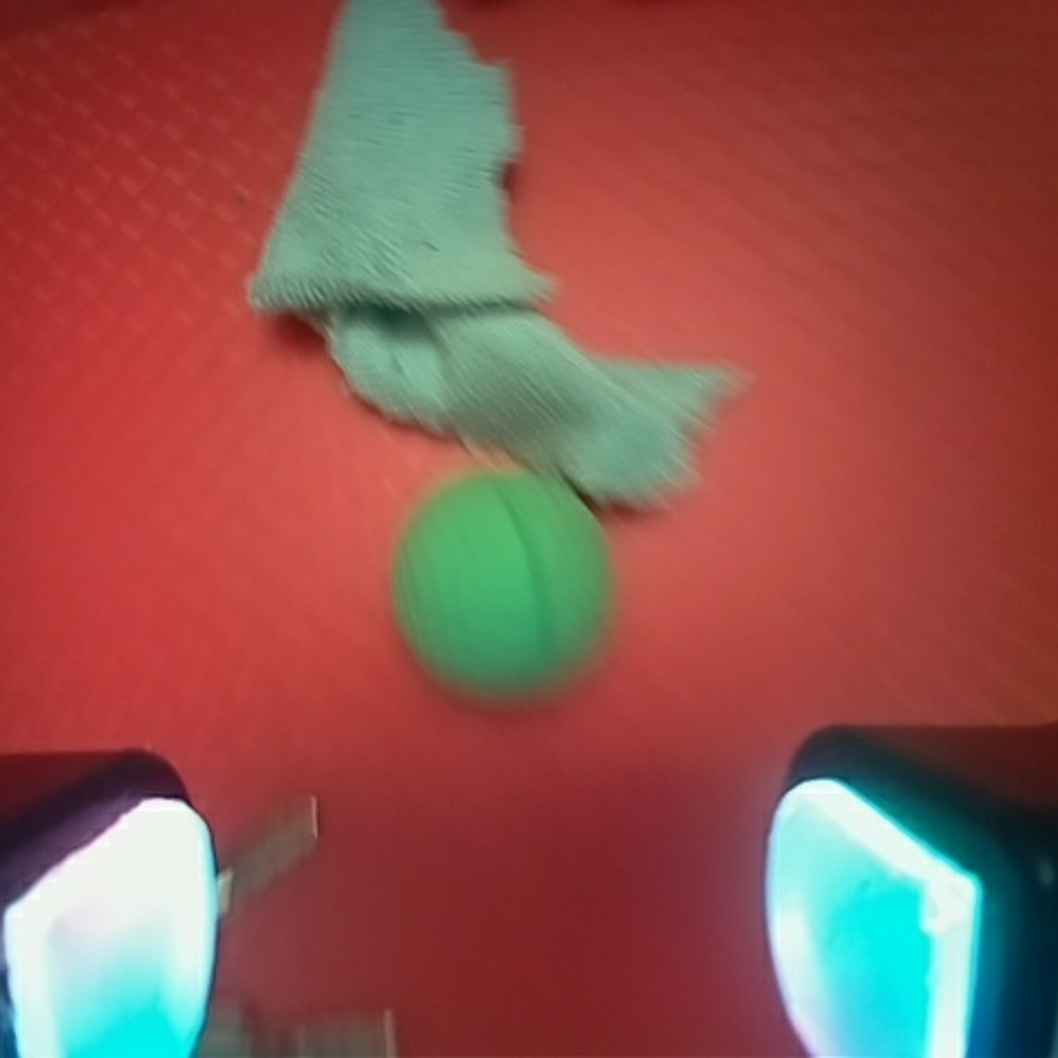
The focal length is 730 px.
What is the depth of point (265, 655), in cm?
16.9
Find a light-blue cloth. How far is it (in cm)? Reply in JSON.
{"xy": [393, 252], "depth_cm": 16.3}
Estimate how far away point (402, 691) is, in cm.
16.6
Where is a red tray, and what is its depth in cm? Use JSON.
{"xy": [98, 501], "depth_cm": 17.4}
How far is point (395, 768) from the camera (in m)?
0.165
